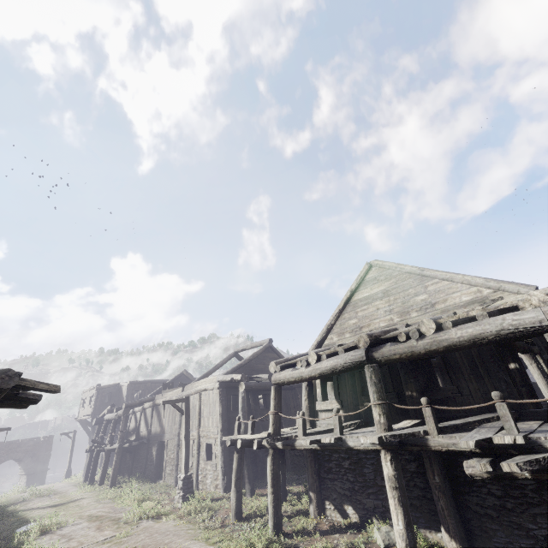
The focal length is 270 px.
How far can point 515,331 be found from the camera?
233 inches

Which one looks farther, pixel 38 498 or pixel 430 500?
pixel 38 498

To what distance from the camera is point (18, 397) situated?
663 centimetres

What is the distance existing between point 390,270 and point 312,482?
28.9 feet

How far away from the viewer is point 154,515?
12.0 meters

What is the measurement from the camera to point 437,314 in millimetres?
9367

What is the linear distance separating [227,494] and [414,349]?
486 inches

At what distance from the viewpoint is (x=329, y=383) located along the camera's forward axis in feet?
44.1

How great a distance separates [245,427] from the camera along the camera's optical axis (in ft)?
47.4

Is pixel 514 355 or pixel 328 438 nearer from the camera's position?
pixel 328 438

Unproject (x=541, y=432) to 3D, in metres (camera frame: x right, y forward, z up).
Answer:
(5.30, 5.43, -3.15)

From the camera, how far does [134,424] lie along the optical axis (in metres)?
24.2

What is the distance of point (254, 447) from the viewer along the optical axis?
33.6ft

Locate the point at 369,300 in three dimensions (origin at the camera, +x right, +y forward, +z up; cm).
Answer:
(400, 1148, -113)

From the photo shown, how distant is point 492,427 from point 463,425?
0.63 meters

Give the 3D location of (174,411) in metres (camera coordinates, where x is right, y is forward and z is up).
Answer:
(-7.33, 20.14, -10.10)

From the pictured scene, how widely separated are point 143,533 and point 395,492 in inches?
376

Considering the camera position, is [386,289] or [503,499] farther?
[386,289]

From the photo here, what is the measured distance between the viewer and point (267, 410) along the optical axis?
18625 millimetres

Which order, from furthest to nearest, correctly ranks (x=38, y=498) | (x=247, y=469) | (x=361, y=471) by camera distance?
1. (x=38, y=498)
2. (x=247, y=469)
3. (x=361, y=471)

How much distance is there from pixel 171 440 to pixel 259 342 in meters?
9.00

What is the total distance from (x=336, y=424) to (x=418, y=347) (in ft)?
11.1

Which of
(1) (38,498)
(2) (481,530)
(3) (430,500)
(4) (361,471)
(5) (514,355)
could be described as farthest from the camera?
(1) (38,498)
